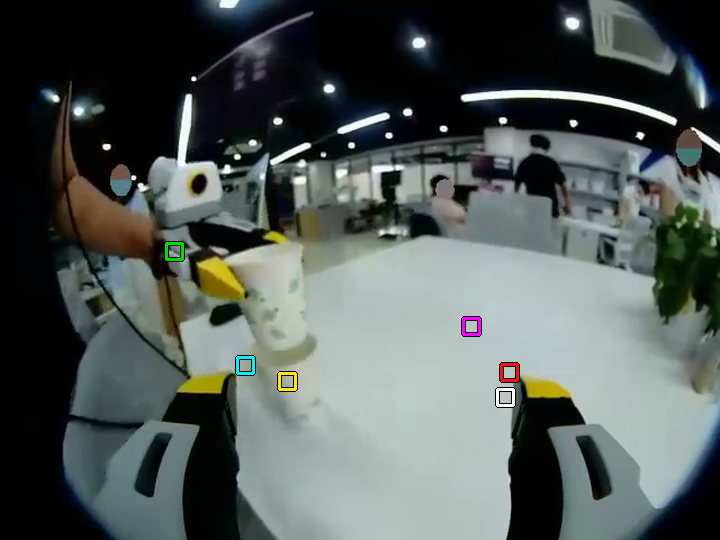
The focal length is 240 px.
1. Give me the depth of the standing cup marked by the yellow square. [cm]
20.1cm or so.
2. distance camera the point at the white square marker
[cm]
It's 24.9cm away.
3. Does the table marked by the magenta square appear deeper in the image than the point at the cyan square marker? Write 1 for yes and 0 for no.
1
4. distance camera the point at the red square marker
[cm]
Its depth is about 29.0cm.
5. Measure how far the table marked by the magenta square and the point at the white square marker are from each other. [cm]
18.7cm
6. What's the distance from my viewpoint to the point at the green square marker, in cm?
Looks like 15.9cm.
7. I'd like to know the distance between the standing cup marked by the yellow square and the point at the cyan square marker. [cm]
20.6cm or so.
